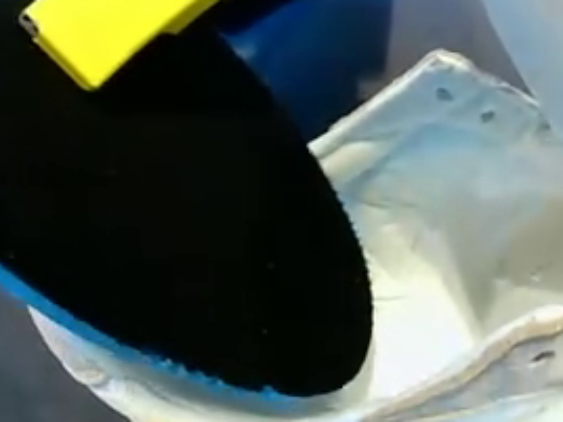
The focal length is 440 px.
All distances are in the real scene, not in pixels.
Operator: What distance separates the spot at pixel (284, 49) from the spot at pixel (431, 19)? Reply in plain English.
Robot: It comes to 0.120 meters.
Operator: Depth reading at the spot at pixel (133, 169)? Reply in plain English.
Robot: 0.071 meters from the camera.
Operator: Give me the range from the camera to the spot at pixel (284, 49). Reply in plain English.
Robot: 0.330 meters.
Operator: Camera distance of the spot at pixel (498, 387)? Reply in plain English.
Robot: Roughly 0.070 meters from the viewpoint.
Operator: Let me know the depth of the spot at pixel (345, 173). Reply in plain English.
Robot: Close to 0.130 meters.
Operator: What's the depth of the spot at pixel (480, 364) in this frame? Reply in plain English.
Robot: 0.066 meters.
